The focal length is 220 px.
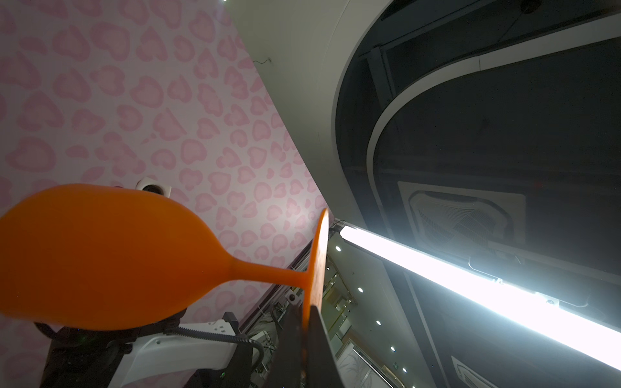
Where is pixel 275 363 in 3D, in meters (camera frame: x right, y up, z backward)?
(-0.008, -0.046, -0.063)

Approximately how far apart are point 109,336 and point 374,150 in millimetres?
2140

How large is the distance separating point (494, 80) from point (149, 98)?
1875 millimetres

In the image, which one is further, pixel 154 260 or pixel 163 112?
pixel 163 112

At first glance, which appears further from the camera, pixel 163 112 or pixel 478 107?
pixel 478 107

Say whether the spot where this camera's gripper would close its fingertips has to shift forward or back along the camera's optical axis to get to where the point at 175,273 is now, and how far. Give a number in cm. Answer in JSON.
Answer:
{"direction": "forward", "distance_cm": 2.1}

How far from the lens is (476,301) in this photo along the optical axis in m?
0.503

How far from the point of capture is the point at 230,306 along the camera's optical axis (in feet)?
2.532

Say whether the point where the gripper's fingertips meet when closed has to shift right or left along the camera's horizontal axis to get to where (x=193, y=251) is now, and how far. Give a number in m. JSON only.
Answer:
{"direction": "left", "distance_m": 0.060}

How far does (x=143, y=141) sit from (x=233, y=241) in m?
0.380

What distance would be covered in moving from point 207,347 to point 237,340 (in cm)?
5.2

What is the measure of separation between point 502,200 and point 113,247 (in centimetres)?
217.4

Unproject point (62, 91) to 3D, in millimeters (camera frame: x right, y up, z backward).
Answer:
(-525, 210, -475)

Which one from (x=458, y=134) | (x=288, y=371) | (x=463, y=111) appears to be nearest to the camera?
(x=288, y=371)

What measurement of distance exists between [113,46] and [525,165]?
2185 millimetres

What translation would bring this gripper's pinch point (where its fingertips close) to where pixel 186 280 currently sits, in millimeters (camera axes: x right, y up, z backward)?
(-62, 8, -23)

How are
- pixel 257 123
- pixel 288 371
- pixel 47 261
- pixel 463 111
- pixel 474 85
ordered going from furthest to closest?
pixel 463 111 > pixel 474 85 > pixel 257 123 > pixel 47 261 > pixel 288 371

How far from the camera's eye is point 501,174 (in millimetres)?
1557

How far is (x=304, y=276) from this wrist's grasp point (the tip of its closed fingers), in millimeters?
19

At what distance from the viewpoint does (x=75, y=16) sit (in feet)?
1.532

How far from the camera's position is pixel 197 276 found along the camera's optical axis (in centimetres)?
11.9

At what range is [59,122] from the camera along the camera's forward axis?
0.480 meters

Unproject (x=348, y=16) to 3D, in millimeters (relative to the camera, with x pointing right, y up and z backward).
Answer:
(324, 1166, -1527)

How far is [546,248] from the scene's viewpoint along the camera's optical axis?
158.9 centimetres

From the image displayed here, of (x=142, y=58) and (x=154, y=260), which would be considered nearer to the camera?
(x=154, y=260)

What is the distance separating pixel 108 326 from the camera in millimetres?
115

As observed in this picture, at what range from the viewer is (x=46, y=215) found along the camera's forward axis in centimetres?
10.9
